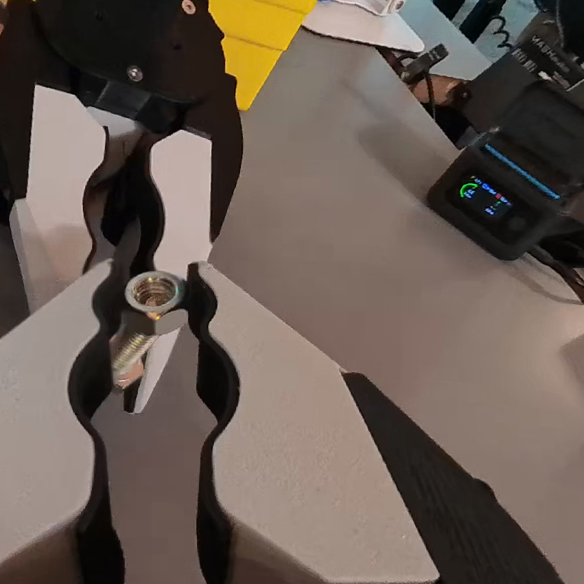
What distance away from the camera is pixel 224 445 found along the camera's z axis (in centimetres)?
8.0

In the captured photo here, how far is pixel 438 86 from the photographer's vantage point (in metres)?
0.637

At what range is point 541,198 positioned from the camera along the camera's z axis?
0.404m

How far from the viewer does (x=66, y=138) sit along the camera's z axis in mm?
169

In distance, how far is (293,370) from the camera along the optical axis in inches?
3.89

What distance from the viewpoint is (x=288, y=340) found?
0.107 meters
